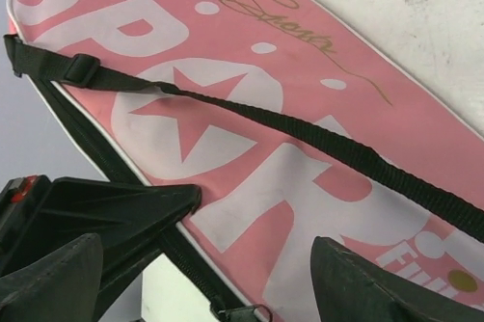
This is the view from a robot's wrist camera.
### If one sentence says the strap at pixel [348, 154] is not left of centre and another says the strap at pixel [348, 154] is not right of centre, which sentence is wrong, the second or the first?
the second

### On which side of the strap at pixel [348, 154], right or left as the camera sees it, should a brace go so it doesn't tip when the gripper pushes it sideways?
right

